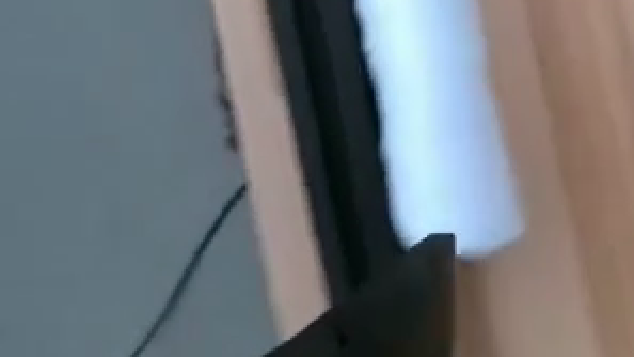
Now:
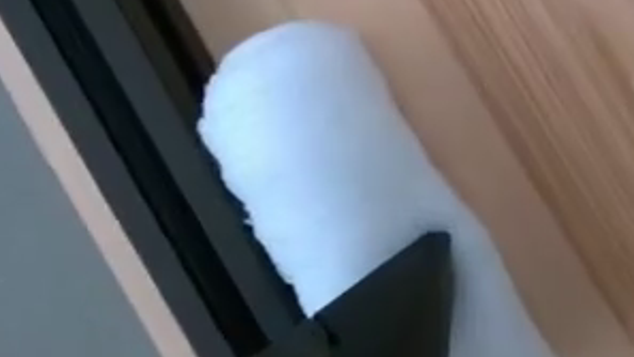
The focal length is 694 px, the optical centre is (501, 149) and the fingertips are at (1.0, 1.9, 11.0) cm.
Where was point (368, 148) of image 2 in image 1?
[451, 36]
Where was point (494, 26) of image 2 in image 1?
out of view
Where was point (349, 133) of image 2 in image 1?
[443, 20]
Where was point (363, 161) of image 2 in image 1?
[445, 44]
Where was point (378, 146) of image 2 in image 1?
[458, 37]
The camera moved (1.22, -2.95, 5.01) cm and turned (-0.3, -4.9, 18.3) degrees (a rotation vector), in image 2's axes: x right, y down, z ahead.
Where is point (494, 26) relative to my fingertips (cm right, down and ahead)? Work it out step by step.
In image 1: out of view, so can't triangulate
Estimated depth: about 11.8 cm
Right of the camera = (x - centre x) * depth / focal length = (494 - 501) * 11.8 / 694 = -0.1 cm
Down from the camera = (y - centre y) * depth / focal length = (26 - 149) * 11.8 / 694 = -2.1 cm
From the fingertips = (right, down, depth) - fingertips = (-0.1, -2.1, 11.8) - (1.0, 1.9, 11.0) = (-1.1, -4.0, 0.8) cm
Between the fingers? no
